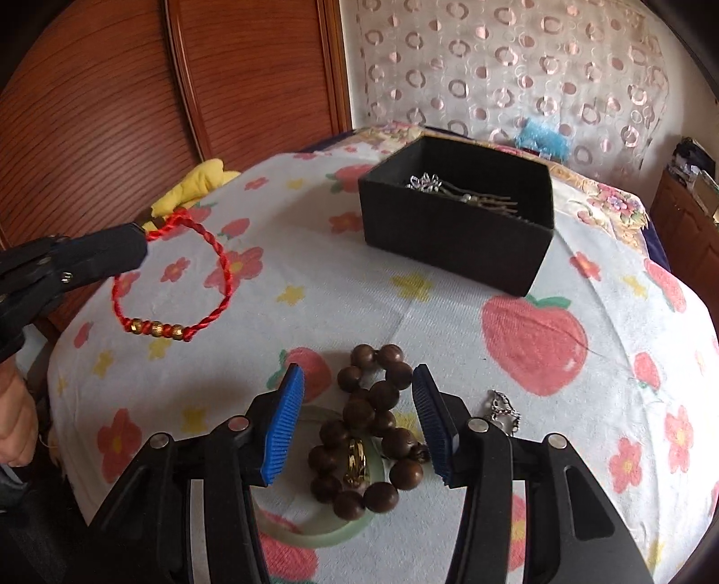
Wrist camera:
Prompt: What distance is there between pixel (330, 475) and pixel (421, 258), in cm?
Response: 14.8

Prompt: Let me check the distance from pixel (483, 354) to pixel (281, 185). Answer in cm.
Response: 28.8

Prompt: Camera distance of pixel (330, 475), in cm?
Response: 10.1

